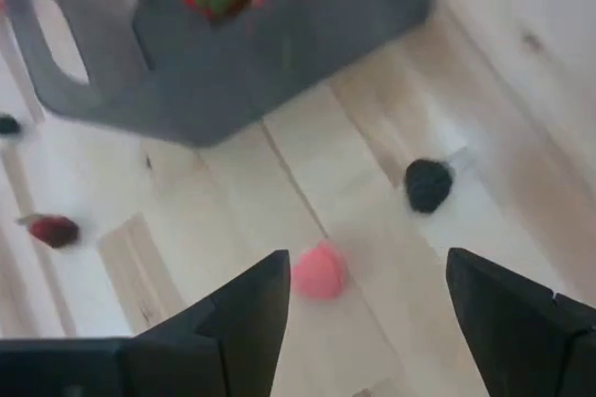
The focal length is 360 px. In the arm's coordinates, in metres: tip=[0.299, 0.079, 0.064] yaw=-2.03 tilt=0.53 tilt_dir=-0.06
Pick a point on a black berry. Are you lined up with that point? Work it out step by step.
Black berry: at (429, 184)
Spot straight below the gripper: (389, 254)
Error right in the picture ≈ 0.021 m
Error up in the picture ≈ 0.034 m
Picture right, in the arm's axes = (cos(yaw), sin(yaw)) = (cos(-2.03), sin(-2.03)) = (-0.443, -0.896)
Picture up, in the arm's axes = (-sin(yaw), cos(yaw)) = (0.896, -0.443)
Move = error right × picture right + error up × picture up = 0.021 × (-0.443, -0.896) + 0.034 × (0.896, -0.443) = (0.021, -0.034) m
Target = tip + move = (0.299, 0.079) + (0.021, -0.034) = (0.320, 0.045) m
Length of the move = √(0.021² + (-0.034)²) = 0.040 m
Lined up (within 0.02 m)? 0.040 ≥ 0.02, so no
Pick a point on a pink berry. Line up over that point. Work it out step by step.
Pink berry: at (317, 270)
Spot straight below the gripper: (389, 254)
Error right in the picture ≈ -0.032 m
Error up in the picture ≈ -0.007 m
Picture right, in the arm's axes = (cos(yaw), sin(yaw)) = (cos(-2.03), sin(-2.03)) = (-0.443, -0.896)
Picture up, in the arm's axes = (-sin(yaw), cos(yaw)) = (0.896, -0.443)
Move = error right × picture right + error up × picture up = -0.032 × (-0.443, -0.896) + (-0.007) × (0.896, -0.443) = (0.008, 0.032) m
Target = tip + move = (0.299, 0.079) + (0.008, 0.032) = (0.307, 0.111) m
Length of the move = √(0.008² + 0.032²) = 0.033 m
Lined up already (within 0.02 m)? 0.033 ≥ 0.02, so no
